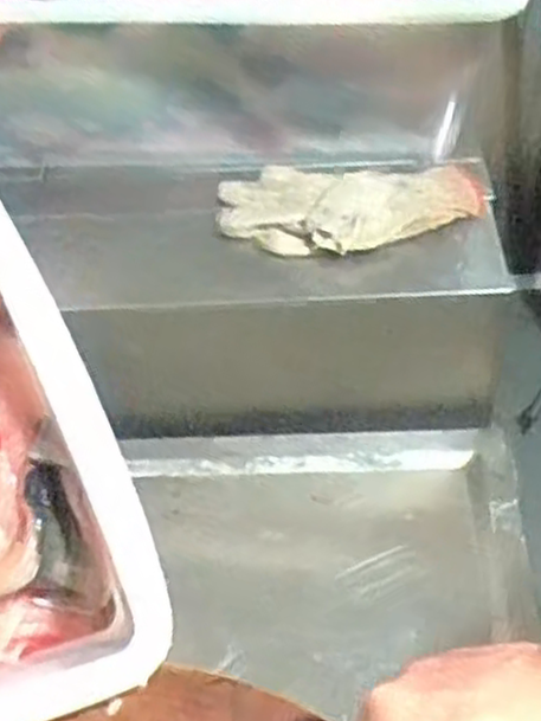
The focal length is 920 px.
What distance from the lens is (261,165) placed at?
0.749 m

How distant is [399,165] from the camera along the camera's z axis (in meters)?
0.752

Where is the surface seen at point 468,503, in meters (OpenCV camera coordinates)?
(0.144, 0.104, 0.669)

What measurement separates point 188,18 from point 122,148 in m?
0.147

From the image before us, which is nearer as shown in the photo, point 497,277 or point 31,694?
point 31,694

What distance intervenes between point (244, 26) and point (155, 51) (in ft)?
0.234

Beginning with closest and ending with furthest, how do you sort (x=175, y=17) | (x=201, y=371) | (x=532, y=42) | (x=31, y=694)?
(x=31, y=694)
(x=175, y=17)
(x=201, y=371)
(x=532, y=42)

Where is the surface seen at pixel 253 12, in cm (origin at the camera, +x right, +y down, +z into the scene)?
(-1.1, -22.6, 60.2)

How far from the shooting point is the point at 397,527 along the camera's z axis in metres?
0.661

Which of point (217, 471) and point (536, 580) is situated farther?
point (217, 471)

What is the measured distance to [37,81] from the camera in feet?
2.204

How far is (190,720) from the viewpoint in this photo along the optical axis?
0.479 metres

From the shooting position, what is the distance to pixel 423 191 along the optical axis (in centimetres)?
68.5

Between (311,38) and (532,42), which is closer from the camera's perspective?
(311,38)

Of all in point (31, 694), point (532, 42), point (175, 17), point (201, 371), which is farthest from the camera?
point (532, 42)

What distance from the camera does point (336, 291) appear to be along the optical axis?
2.088ft

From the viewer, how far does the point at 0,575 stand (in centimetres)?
52.0

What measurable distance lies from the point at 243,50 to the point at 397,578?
0.378 meters

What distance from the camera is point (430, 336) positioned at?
667 millimetres

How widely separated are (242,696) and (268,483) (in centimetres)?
21.9

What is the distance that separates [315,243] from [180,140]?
15.1 centimetres

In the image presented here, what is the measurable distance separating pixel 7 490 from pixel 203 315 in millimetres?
185

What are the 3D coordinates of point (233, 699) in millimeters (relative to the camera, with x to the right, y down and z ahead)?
(-19, 178, 486)
